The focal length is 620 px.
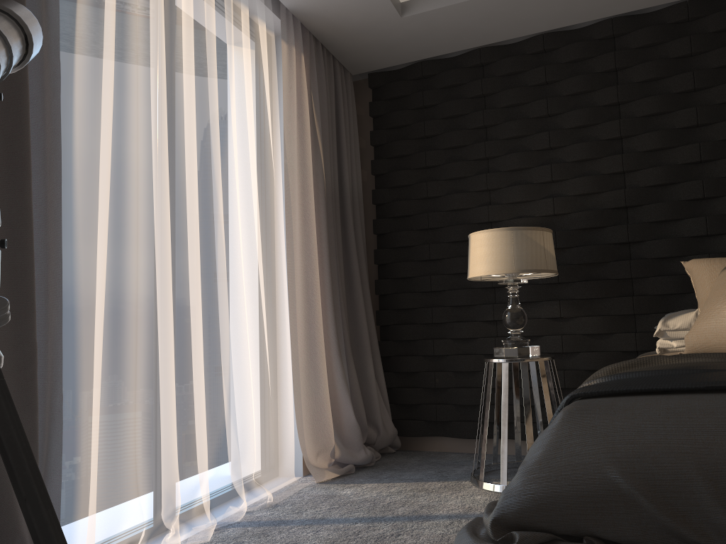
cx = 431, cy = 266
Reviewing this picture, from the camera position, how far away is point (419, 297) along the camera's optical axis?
3.94m

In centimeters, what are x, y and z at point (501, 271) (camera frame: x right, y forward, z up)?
(34, 299, -3)

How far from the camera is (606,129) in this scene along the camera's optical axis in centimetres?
354

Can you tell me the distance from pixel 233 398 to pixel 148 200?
2.90ft

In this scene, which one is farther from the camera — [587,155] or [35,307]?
[587,155]

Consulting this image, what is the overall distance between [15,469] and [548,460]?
102 centimetres

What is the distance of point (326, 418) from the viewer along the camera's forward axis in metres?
3.29

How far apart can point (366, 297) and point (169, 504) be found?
196cm

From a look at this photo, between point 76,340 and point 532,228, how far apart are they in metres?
1.98

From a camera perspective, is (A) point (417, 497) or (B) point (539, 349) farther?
(B) point (539, 349)

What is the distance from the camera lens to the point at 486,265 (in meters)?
3.03

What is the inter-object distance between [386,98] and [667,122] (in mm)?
1774

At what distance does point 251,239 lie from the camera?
114 inches

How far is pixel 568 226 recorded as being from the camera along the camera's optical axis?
11.8 feet

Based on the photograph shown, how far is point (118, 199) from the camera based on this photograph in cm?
210

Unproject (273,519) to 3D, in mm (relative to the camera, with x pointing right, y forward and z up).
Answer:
(-661, 2601, -1059)

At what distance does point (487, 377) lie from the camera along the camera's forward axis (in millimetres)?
3236

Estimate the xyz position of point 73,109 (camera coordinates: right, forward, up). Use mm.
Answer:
(-1116, 1943, 488)

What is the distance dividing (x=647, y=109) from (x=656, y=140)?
0.19 meters

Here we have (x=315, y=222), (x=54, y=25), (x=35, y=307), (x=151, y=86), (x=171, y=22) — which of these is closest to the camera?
(x=35, y=307)

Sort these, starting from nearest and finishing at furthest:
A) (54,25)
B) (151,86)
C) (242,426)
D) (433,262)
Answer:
(54,25)
(151,86)
(242,426)
(433,262)

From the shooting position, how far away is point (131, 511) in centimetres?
205

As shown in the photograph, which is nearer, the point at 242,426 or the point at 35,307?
the point at 35,307
